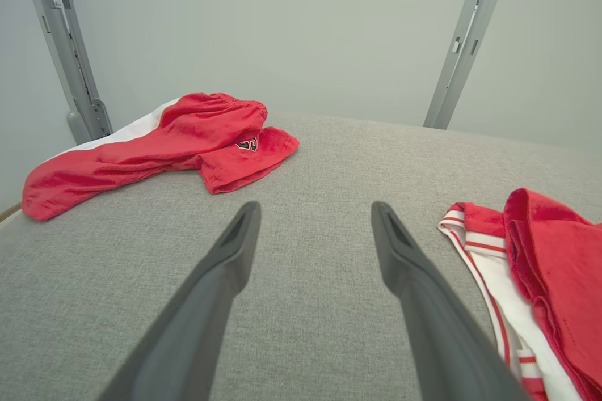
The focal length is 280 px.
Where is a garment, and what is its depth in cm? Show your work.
Location: (202, 134)
Endpoints: (32, 170), (284, 131)
Span in pixels = √((284 - 32)² + (170 - 131)²) = 255 px
True span ≈ 28.6 cm
Distance from the camera = focal length · true span / span in pixels = 280 · 28.6 / 255 = 31.4 cm
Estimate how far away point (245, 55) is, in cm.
72.6
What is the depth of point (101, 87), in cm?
78.6
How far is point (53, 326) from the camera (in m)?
0.176
